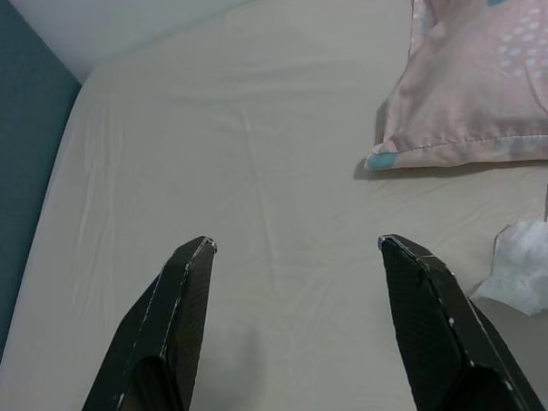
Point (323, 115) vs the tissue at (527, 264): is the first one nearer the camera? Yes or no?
no
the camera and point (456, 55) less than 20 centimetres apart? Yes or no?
no
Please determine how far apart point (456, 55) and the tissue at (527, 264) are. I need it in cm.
About 20.1 centimetres.
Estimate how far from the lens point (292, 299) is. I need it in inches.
Somewhere near 14.8 inches.
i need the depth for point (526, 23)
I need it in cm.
The camera is 32.3 centimetres from point (526, 23).
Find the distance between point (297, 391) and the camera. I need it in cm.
It's 32.9 centimetres away.
